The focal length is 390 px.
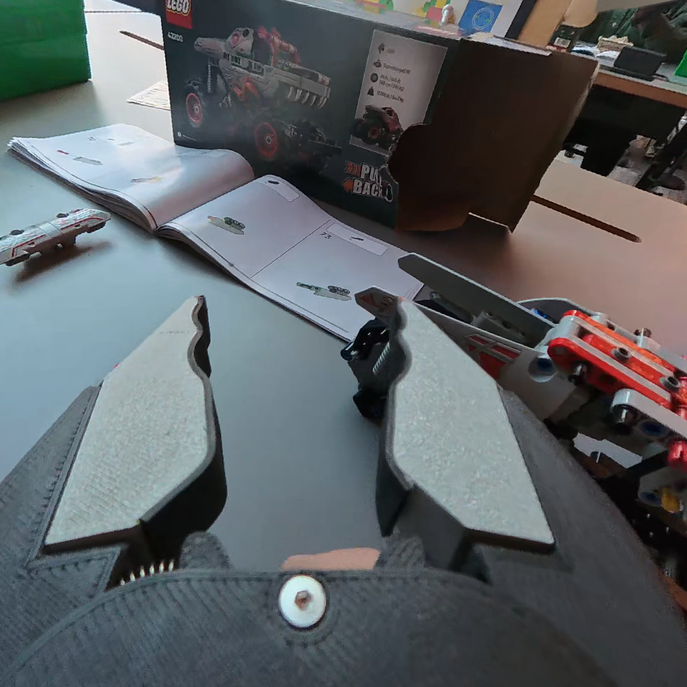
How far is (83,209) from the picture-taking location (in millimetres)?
267

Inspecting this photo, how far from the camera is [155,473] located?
68 millimetres

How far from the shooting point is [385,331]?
0.188 meters

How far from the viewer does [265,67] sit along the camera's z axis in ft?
1.031

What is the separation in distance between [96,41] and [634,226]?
2.778 ft

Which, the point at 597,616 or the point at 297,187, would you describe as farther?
the point at 297,187

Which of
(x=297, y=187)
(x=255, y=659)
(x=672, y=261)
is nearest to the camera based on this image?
(x=255, y=659)

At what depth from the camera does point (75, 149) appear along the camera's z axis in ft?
1.129

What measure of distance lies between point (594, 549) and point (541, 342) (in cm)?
10.7

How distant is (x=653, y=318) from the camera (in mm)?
339

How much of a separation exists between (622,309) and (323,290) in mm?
246

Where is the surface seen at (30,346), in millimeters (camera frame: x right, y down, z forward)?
(-175, 2, 197)

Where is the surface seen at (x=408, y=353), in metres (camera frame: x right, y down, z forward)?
(0.016, 0.003, 0.105)

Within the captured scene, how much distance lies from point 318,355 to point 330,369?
0.49 inches

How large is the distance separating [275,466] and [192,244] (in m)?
0.174

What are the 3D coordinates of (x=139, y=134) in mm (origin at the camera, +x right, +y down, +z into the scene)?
(-224, -229, 397)

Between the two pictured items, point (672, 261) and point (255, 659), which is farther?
point (672, 261)

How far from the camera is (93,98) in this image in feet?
1.467

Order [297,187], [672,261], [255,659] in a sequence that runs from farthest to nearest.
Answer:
[672,261] → [297,187] → [255,659]

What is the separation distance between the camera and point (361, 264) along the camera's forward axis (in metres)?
0.313

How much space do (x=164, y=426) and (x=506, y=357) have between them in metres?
0.122

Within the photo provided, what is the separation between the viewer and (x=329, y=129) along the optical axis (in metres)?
0.327
